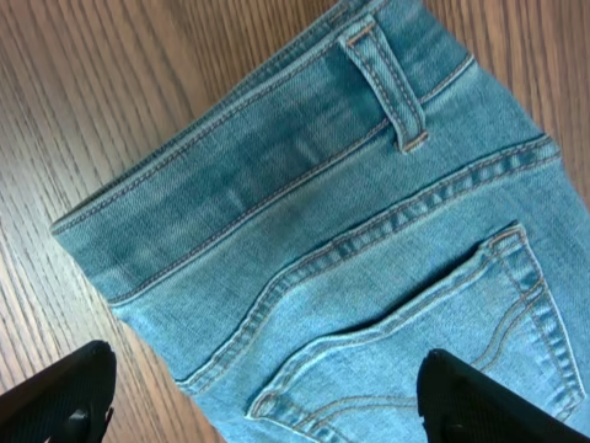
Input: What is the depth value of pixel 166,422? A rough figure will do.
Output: Approx. 9 inches
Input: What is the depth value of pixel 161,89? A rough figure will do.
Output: Approx. 7 inches
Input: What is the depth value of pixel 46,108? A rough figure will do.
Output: Approx. 7 inches
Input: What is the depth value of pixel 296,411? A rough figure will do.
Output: Approx. 8 inches
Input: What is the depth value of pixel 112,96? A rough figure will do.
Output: Approx. 7 inches
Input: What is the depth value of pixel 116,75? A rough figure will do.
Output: Approx. 7 inches
